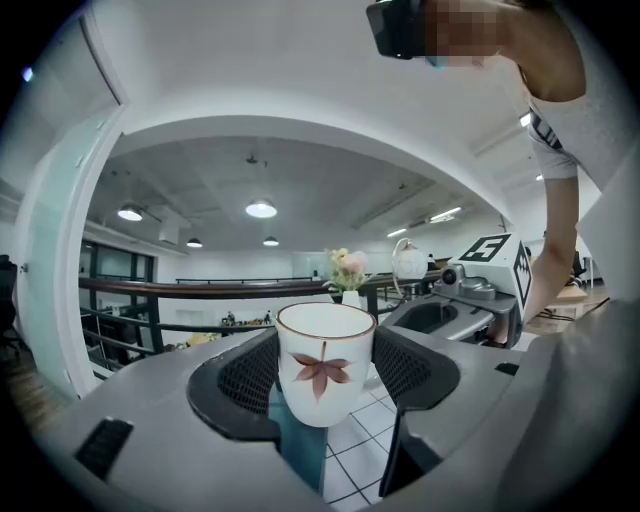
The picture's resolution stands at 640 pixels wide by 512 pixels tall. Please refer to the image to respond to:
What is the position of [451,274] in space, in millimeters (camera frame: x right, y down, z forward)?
(146, 21, 143)

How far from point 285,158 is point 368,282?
2695 mm

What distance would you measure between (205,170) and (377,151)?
10.417ft

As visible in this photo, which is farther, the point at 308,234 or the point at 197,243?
the point at 308,234

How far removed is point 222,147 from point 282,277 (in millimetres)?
4865

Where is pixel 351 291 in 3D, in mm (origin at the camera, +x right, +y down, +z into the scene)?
(92, 118, 494)

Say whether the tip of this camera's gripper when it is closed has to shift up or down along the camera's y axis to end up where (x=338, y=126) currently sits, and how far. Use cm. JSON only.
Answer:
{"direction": "up", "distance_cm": 105.7}

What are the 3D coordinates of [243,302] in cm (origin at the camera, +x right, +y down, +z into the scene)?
(-307.7, 177.4, 527.3)

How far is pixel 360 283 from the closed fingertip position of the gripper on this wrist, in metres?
0.407

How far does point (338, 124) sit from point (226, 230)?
520.5 cm

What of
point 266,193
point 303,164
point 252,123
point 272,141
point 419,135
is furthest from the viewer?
point 266,193

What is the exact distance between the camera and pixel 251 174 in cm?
275.3

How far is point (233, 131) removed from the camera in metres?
0.853

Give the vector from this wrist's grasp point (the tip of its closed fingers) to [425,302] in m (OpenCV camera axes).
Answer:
(0.108, 0.000, 0.041)

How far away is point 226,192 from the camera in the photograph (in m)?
3.166

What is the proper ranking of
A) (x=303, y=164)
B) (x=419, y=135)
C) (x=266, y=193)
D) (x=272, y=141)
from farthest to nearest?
(x=266, y=193) > (x=303, y=164) > (x=272, y=141) > (x=419, y=135)

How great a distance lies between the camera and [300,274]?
6.390 m

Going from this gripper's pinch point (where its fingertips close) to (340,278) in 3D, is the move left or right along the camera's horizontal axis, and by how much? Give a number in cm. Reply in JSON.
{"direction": "right", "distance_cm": 4.7}

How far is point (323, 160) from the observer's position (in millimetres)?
2585

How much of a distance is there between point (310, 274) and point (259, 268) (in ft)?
7.103

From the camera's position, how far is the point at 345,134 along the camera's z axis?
1.014 meters

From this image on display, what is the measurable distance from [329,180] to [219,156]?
2287 millimetres

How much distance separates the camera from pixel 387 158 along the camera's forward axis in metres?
1.267

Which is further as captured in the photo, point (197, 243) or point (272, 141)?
point (197, 243)

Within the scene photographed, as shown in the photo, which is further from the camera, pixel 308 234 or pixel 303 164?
pixel 308 234

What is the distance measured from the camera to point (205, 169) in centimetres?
230.2

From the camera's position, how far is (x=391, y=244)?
24.176ft
